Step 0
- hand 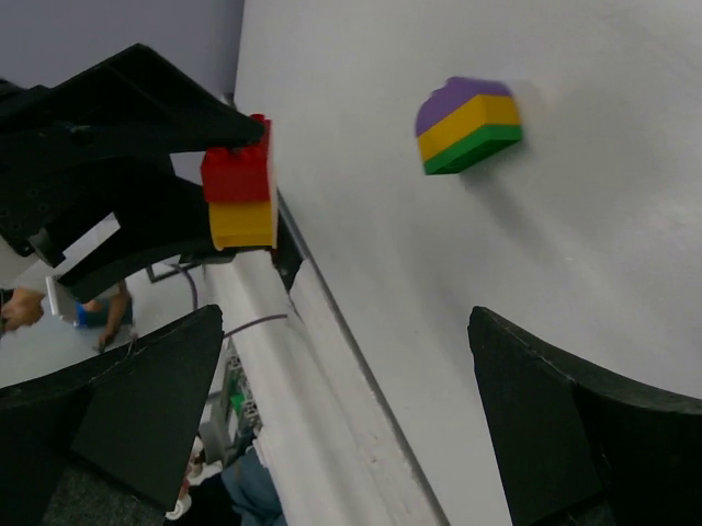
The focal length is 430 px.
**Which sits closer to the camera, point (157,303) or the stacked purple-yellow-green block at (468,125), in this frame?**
the stacked purple-yellow-green block at (468,125)

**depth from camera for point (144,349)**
10.0 cm

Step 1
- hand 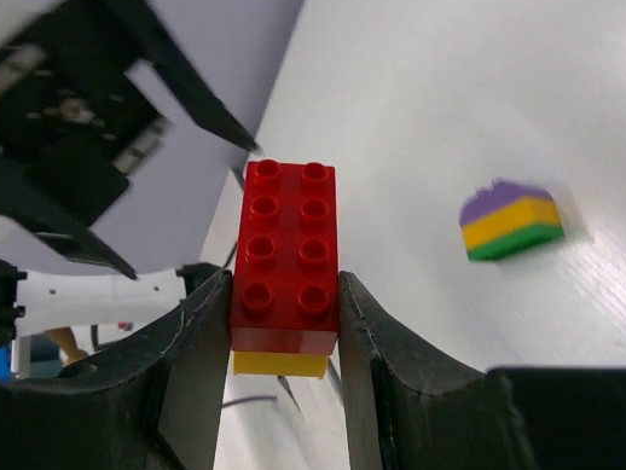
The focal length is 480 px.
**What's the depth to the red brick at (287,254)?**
14.3 cm

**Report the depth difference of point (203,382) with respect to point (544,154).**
-25.7 cm

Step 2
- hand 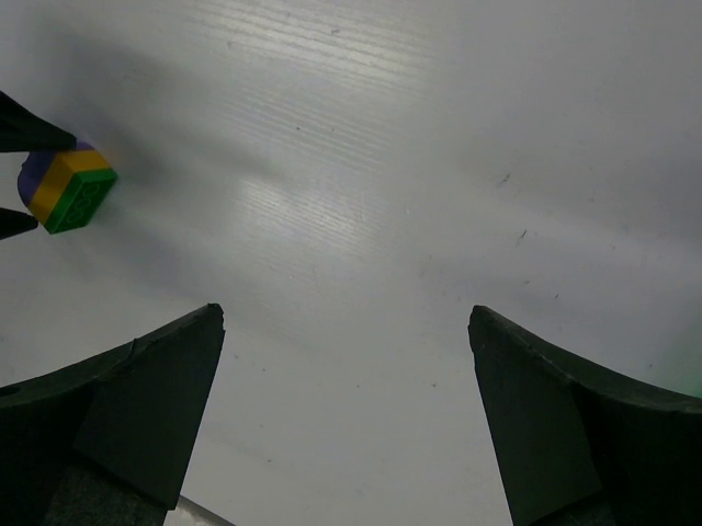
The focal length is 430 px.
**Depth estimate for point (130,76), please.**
30.7 cm

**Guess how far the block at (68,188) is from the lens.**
31.5 cm

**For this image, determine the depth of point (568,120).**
23.3 cm

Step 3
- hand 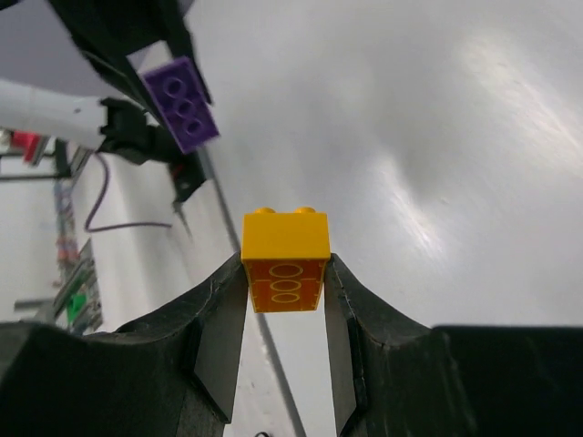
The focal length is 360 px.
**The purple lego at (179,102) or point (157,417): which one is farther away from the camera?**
the purple lego at (179,102)

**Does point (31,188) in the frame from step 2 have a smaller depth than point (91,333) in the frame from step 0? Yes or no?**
yes

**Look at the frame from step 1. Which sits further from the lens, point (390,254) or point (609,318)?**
point (390,254)

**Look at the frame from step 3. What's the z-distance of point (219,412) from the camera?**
9.6 cm

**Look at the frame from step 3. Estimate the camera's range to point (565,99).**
28.1 cm

